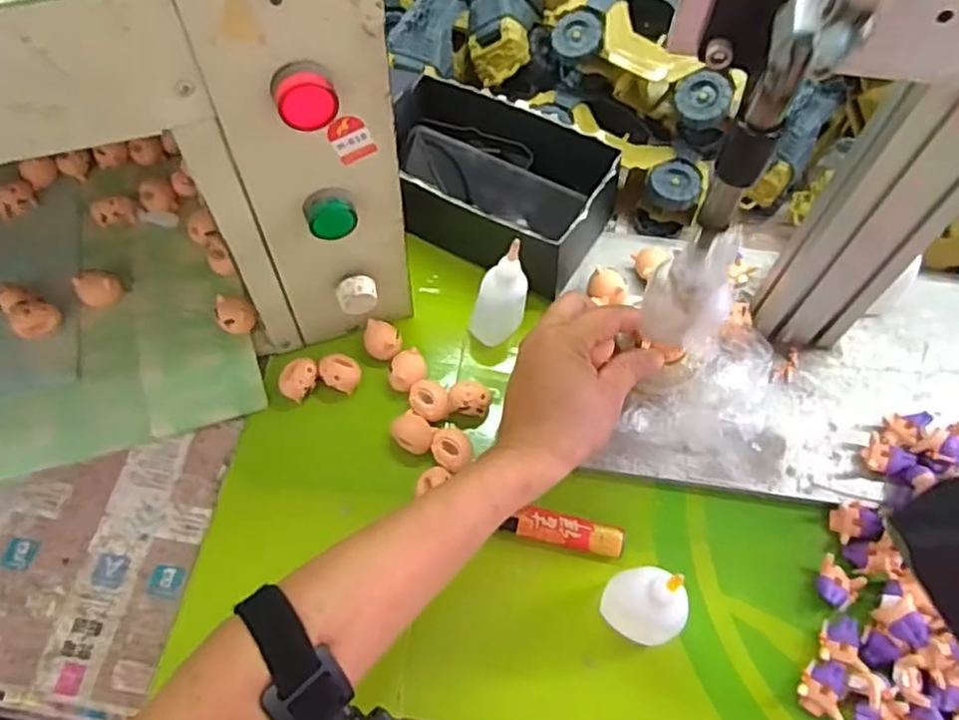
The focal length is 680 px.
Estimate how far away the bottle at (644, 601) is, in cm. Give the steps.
Edges: (599, 606), (689, 606)
Real size ≈ 5.1 cm
Apparent size = 689 − 599 = 90 px
Depth = focal length × real size / apparent size = 680 × 5.1 / 90 = 38.5 cm
